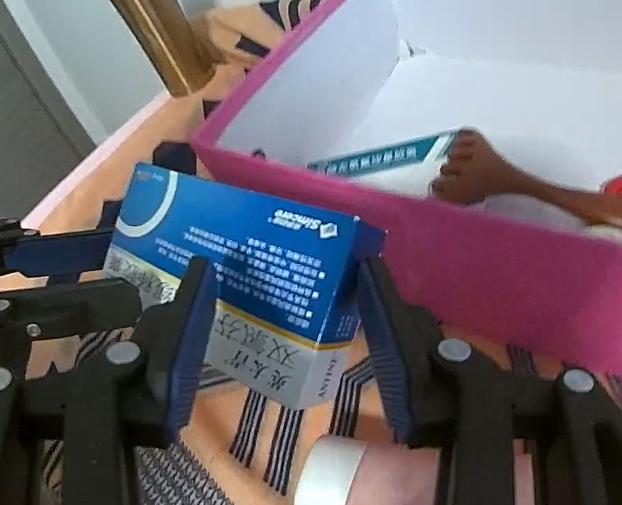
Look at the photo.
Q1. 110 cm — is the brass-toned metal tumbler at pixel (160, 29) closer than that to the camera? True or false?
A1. true

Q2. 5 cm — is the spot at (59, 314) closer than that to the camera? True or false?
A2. false

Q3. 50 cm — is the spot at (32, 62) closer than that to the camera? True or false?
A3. false

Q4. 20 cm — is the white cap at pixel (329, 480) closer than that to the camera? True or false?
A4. true

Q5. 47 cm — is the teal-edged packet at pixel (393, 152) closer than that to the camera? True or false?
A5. true

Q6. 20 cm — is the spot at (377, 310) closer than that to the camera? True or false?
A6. true

